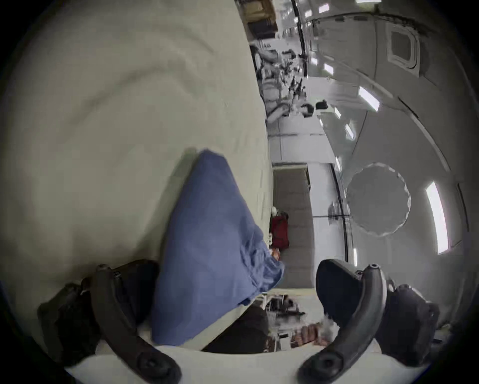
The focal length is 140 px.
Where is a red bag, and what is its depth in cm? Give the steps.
Position in the image: (278, 222)
Edges: (280, 215), (280, 250)
Apparent size = 250 − 215 = 35 px
Real size ≈ 25.7 cm
Distance = focal length × real size / apparent size = 140 × 25.7 / 35 = 102.8 cm
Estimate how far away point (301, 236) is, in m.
1.01
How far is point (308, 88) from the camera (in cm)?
414.1
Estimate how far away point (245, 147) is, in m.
0.40
